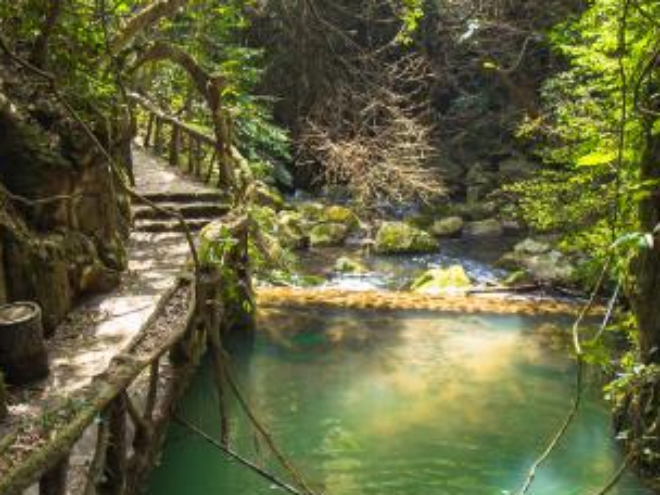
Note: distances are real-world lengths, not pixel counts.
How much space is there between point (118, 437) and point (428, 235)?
13.8 metres

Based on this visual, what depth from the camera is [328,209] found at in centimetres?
1907

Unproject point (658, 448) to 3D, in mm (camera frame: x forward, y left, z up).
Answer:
(6708, -2878, -1762)

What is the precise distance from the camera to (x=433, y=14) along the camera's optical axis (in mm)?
22292

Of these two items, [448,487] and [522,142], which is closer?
[448,487]

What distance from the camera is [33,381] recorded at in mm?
5862

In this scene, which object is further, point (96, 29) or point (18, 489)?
point (96, 29)

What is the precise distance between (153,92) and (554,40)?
27.3 ft

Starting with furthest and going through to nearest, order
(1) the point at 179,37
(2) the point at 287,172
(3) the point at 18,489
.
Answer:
(2) the point at 287,172 → (1) the point at 179,37 → (3) the point at 18,489

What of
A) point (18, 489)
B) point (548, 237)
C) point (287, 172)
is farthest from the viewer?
point (287, 172)

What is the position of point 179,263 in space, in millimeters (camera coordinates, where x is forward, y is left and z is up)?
(9570, 1890, -208)

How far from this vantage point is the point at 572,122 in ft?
31.4

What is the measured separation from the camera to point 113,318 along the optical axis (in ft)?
24.5

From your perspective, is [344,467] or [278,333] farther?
[278,333]

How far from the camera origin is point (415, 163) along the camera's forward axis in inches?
419

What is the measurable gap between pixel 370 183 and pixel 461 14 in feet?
31.4

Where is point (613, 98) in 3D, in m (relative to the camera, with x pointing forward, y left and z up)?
(8.14, -2.95, 1.55)

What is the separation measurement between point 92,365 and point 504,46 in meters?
15.3

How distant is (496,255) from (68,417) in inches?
564

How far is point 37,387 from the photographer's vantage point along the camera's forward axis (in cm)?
580

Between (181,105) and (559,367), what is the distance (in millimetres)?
9715

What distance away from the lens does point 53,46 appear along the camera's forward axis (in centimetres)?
790

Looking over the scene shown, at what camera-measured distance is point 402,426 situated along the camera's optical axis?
8512 mm
